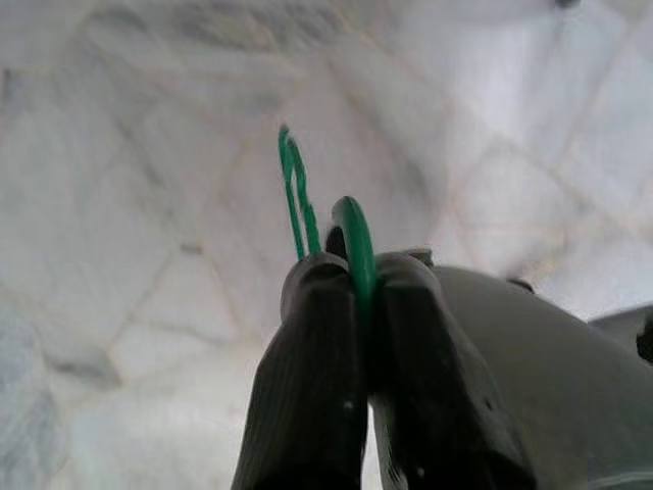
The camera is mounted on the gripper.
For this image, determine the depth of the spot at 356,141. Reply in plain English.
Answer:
About 65.2 cm.
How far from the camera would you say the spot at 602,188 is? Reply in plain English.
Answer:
Somewhere near 67.9 cm.
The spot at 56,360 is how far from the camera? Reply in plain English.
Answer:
It's 61.1 cm away.
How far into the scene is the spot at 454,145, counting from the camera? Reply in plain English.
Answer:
The camera is 66.3 cm from the spot at 454,145.
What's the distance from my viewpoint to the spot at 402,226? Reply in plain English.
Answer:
Its depth is about 65.8 cm.
